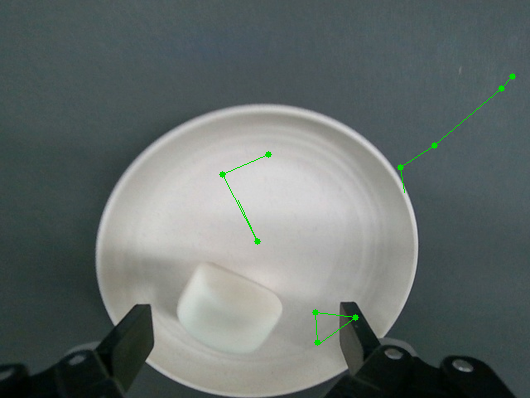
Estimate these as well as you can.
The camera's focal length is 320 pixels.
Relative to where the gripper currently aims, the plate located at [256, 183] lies 0.4 cm to the right and 7.0 cm up.
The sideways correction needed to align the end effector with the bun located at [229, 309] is 1.7 cm to the left.
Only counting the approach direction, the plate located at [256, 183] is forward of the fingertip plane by 4.8 cm.
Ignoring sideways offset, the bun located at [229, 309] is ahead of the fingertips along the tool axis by 6.2 cm.
